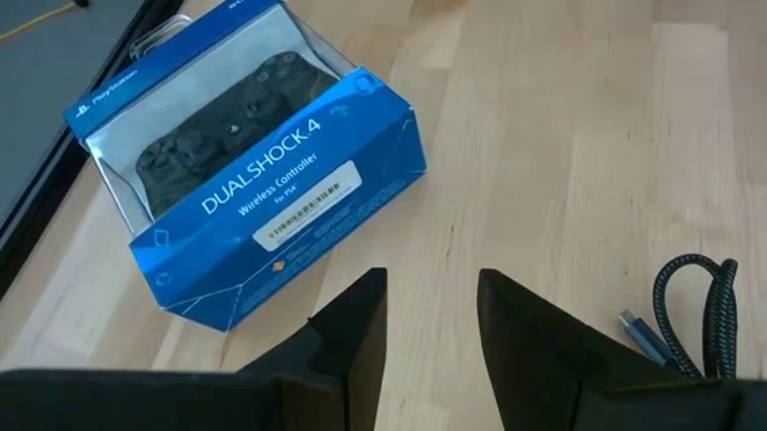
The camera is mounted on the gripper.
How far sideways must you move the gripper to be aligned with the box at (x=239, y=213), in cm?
left by 9.2 cm

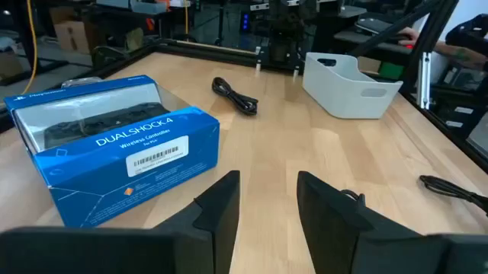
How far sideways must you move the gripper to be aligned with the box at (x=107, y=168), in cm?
left by 13.0 cm

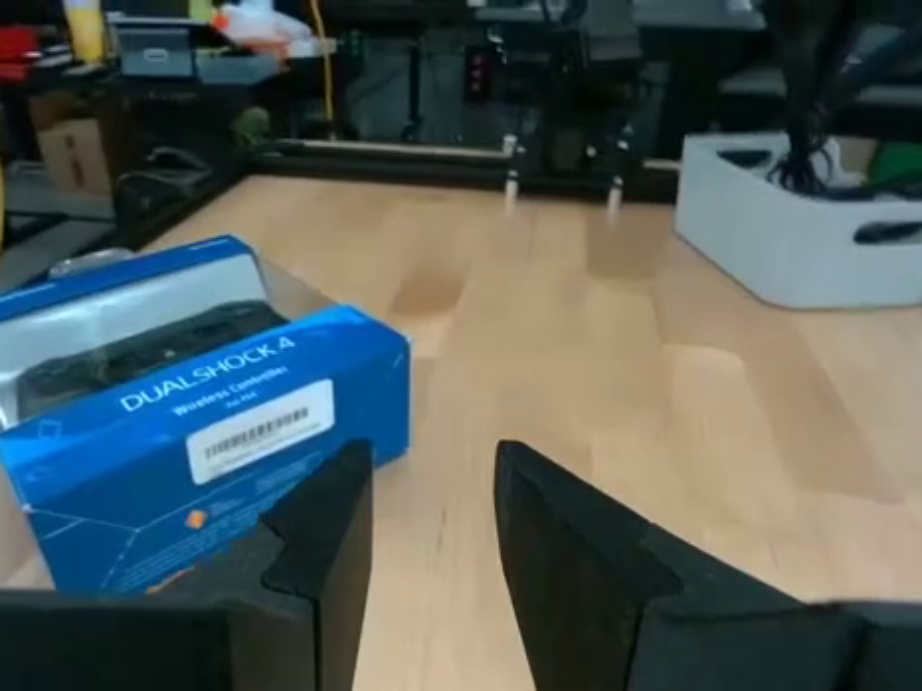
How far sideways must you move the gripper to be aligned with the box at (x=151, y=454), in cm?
left by 9.2 cm

